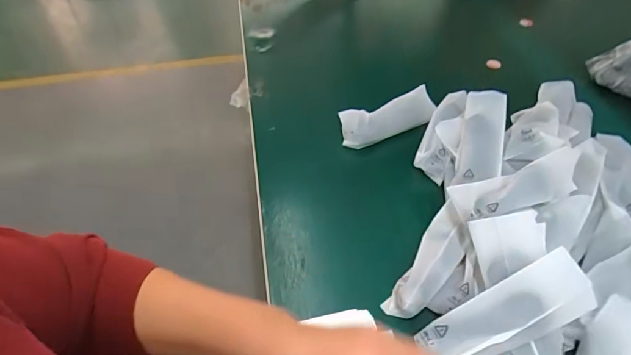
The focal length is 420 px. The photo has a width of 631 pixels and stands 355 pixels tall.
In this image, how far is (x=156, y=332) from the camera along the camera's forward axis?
31.8 centimetres

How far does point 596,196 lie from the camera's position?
0.455 meters

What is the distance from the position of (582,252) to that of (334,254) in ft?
1.205

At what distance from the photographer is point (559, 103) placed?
59.0cm

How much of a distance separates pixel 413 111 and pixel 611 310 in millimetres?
318

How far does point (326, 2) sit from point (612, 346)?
790 millimetres

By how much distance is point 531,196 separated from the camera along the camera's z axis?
1.404ft

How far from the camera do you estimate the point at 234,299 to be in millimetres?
326

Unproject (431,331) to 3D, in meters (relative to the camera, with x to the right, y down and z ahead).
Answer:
(0.102, 0.135, 0.367)

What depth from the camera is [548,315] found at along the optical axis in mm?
340

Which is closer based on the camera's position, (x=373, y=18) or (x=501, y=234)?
(x=501, y=234)

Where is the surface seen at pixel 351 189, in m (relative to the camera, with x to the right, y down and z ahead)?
(0.054, 0.018, 0.632)

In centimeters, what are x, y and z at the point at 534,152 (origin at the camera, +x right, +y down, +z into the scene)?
(24.7, -2.8, 47.2)

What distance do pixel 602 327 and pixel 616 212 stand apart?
0.145 meters

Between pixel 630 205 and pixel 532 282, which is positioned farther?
pixel 630 205

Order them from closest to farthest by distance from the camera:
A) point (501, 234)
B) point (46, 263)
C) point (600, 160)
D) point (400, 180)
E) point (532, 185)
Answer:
point (46, 263) < point (501, 234) < point (532, 185) < point (600, 160) < point (400, 180)

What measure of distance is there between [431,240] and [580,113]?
316 millimetres

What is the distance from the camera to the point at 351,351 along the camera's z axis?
10.20 inches

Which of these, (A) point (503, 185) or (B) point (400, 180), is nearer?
(A) point (503, 185)

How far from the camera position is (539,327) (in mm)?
348

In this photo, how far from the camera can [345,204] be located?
65.3 centimetres

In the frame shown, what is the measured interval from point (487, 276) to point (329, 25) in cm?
68.5

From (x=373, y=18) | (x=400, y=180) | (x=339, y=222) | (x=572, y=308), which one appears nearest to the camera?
(x=572, y=308)
